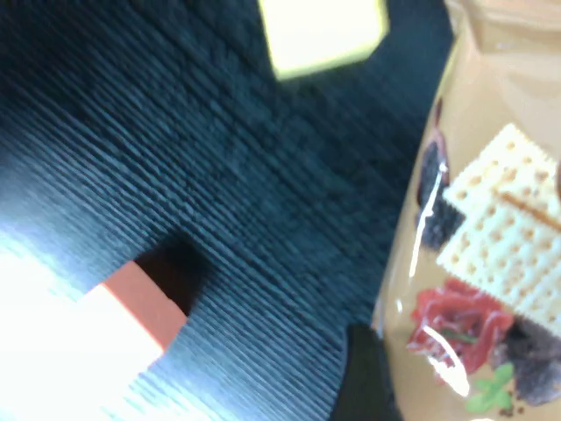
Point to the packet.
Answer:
[491,263]

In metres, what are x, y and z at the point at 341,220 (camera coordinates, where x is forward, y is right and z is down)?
(0.222, 0.026, -0.001)

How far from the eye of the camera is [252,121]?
214 millimetres

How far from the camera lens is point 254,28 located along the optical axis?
0.678 feet

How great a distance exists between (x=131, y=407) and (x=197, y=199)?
0.336ft

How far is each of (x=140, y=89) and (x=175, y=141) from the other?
25mm

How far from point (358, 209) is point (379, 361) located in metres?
0.13

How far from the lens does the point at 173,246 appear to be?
0.23m

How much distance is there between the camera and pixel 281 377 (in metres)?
0.24

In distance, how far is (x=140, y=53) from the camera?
8.33 inches

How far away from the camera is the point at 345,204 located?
0.724 ft

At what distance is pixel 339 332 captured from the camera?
0.23 m

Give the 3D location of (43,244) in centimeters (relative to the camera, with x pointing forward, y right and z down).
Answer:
(23.2, -10.2, 1.0)

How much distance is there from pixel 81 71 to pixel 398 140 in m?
0.13

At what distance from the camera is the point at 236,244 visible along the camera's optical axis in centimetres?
22.8
